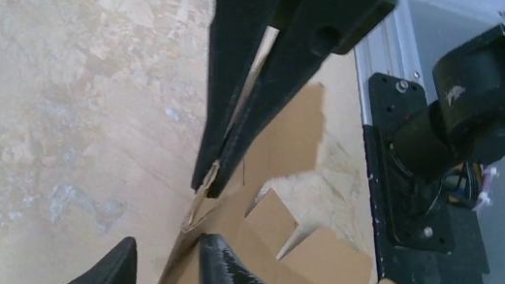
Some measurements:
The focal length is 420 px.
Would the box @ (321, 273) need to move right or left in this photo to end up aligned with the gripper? Left.
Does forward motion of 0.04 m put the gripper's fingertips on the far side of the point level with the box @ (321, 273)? No.
